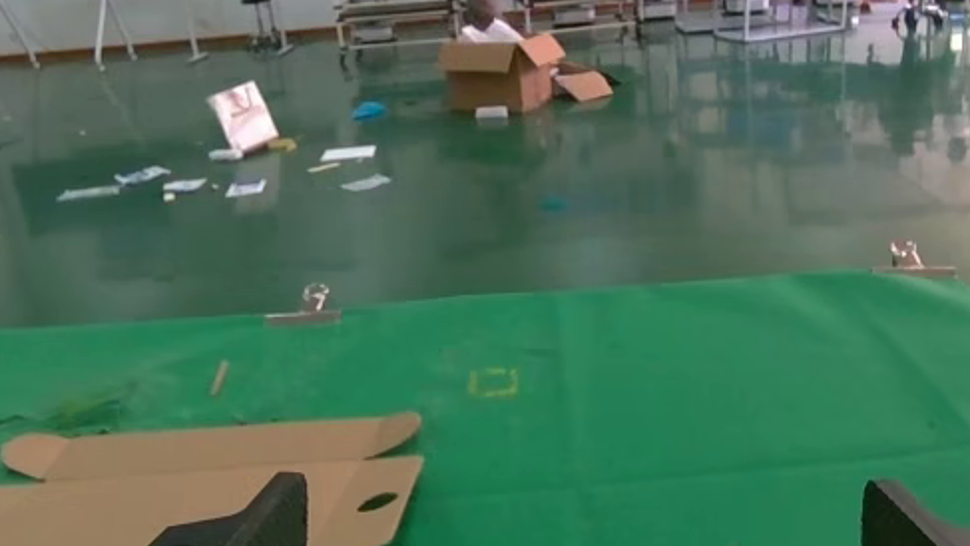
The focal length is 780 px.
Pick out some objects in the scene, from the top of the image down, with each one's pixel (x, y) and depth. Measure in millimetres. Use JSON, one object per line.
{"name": "open brown cardboard box", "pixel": [514, 76], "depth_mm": 4296}
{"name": "small cardboard scrap", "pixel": [247, 124], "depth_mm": 3999}

